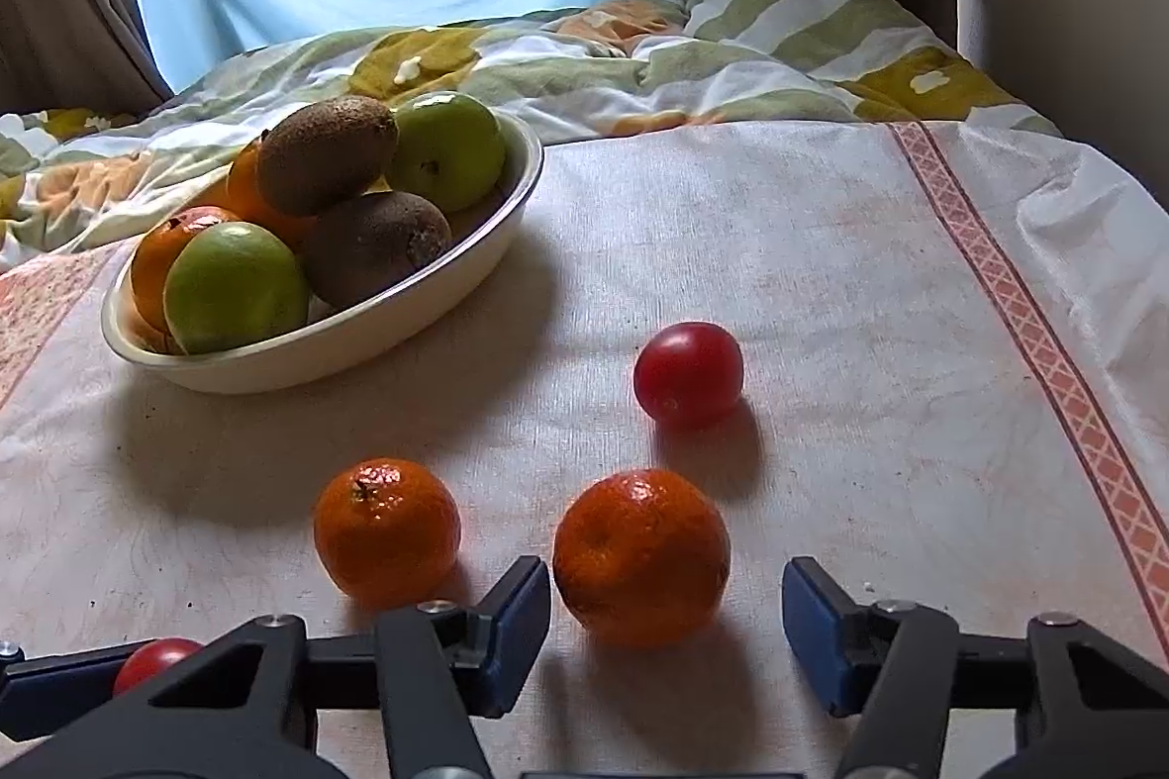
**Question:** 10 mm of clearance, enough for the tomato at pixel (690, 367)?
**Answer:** no

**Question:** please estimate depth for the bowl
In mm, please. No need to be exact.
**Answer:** 218 mm

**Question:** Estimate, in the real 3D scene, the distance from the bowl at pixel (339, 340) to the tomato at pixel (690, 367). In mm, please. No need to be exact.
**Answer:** 112 mm

